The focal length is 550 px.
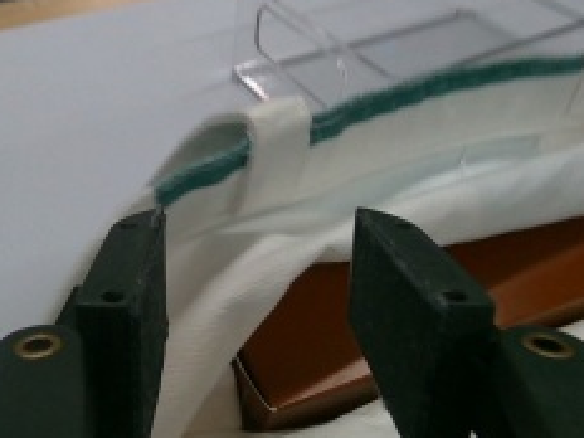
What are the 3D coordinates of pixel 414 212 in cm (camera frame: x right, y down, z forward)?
(4.0, -0.2, 19.5)

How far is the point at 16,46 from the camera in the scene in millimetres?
393

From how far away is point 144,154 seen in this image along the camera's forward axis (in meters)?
0.324

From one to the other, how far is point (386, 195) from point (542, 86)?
0.074 metres

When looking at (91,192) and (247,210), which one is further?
(91,192)

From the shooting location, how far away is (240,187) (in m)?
0.148

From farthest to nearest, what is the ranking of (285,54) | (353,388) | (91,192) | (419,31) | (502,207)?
(419,31)
(285,54)
(91,192)
(502,207)
(353,388)

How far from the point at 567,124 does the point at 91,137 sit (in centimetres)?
25.1

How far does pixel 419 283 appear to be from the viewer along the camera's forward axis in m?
0.082

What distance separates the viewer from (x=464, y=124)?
0.200 metres

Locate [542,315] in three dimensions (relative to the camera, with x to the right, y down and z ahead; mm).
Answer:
(93, 37, 223)

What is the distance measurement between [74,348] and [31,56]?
38.5cm

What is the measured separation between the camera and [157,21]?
1.463 ft

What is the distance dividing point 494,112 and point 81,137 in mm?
236

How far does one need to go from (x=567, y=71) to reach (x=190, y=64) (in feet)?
0.863

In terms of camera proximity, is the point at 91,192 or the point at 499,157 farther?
the point at 91,192

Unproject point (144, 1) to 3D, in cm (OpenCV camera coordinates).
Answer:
(-13.0, -19.3, 46.9)

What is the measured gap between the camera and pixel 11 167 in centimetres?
29.9

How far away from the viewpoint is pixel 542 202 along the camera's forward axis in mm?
227

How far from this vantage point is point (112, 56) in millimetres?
398

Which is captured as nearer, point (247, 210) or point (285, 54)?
point (247, 210)

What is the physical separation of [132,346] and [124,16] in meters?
0.435

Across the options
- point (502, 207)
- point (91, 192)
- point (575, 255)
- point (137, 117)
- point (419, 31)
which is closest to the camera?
point (502, 207)
